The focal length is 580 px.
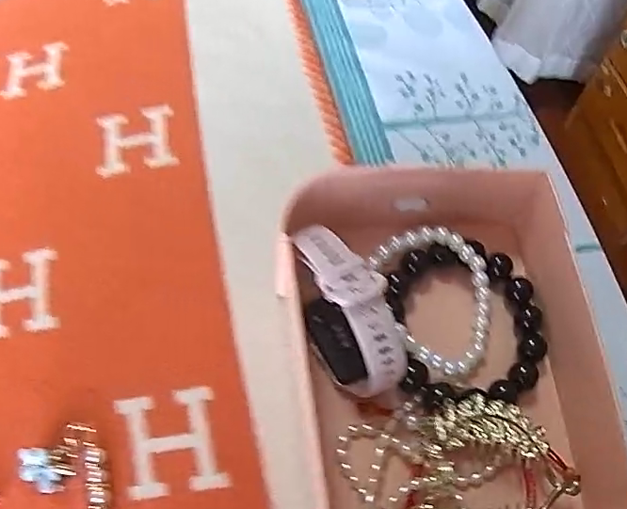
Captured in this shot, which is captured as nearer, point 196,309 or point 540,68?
point 196,309

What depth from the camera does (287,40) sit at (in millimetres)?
416

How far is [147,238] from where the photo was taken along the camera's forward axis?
33.0cm

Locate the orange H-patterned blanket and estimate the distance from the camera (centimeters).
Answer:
(9, 312), 29.6 centimeters

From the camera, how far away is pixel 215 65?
0.397 meters

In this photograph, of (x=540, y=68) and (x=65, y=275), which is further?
(x=540, y=68)

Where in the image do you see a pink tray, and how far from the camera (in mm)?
[602,388], 247 mm

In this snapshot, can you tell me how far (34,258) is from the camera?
312 mm

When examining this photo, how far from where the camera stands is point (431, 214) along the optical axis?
0.998ft

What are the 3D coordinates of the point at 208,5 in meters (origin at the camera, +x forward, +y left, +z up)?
(0.434, 0.086, 0.204)

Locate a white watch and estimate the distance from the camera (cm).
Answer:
[348, 331], 25.3 cm

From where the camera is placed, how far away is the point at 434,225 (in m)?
0.307

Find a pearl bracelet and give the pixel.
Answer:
[481, 319]

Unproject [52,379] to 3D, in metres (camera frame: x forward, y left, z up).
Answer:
(0.282, 0.140, -0.060)

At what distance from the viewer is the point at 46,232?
324mm

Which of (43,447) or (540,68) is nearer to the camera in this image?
(43,447)

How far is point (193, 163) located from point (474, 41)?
234 mm

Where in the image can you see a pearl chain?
(461, 482)

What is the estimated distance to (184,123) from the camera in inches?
14.63

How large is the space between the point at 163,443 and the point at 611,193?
129.6 centimetres

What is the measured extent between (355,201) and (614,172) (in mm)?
1197

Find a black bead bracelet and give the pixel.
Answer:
(527, 341)

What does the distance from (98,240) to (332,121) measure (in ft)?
0.536
